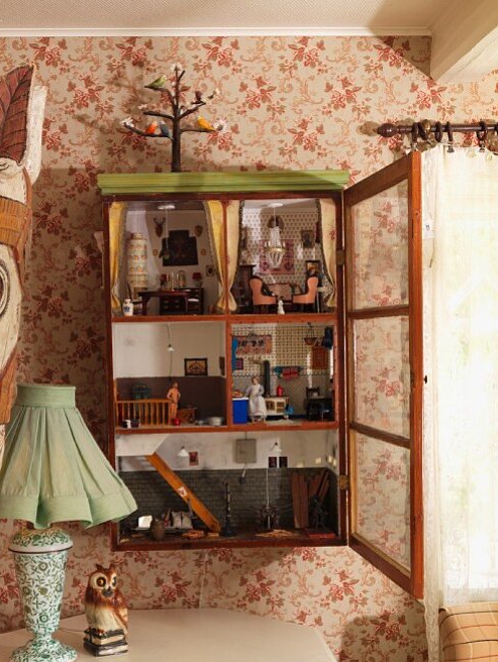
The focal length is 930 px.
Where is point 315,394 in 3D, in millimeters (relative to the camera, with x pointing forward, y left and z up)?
(2937, -209, -200)

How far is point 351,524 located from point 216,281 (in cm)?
86

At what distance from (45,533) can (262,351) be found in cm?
91

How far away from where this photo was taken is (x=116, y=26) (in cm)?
298

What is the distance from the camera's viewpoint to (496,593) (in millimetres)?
3019

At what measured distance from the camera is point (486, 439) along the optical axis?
9.95 ft

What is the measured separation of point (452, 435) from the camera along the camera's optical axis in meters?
3.03

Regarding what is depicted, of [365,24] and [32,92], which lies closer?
[32,92]

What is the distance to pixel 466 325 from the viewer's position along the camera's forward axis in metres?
3.06

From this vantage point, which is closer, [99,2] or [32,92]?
[32,92]

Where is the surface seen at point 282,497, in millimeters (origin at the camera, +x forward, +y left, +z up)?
(2964, -107, -533)

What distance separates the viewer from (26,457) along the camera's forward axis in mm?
2325

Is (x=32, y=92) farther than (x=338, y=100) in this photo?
No

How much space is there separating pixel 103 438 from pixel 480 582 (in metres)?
1.31

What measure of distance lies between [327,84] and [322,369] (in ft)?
3.07

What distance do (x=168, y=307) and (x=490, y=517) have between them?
1240 mm

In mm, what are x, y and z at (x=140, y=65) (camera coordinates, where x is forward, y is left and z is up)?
(3031, 349, 853)

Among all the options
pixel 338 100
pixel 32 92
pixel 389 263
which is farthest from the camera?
pixel 338 100

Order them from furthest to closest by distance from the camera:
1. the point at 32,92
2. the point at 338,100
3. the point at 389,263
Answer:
the point at 338,100, the point at 389,263, the point at 32,92

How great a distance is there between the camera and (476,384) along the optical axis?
3.04 meters

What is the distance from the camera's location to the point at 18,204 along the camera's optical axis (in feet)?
6.61

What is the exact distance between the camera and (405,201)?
2.49m

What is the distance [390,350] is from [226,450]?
64cm
